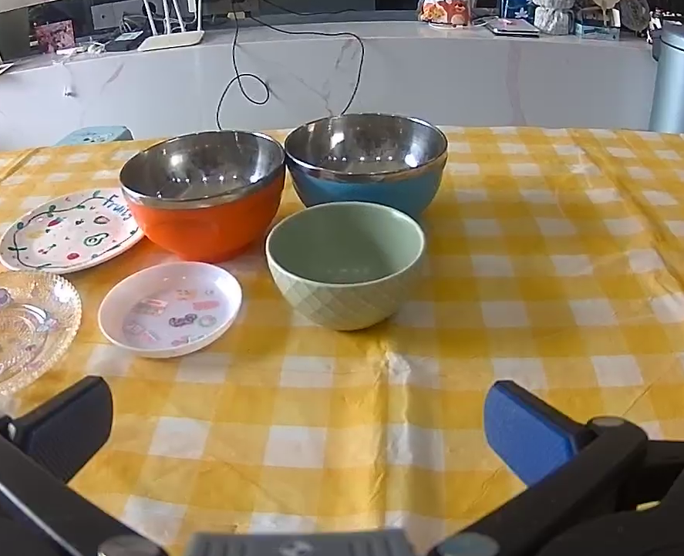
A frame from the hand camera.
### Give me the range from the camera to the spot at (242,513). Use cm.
26.3 centimeters

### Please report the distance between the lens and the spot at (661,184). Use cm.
53.6 centimeters

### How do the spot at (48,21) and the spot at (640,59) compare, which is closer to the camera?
the spot at (640,59)

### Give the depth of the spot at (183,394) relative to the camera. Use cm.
33.0 centimeters

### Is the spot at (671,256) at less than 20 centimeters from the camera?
no

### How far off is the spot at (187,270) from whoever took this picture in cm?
41.7 centimeters

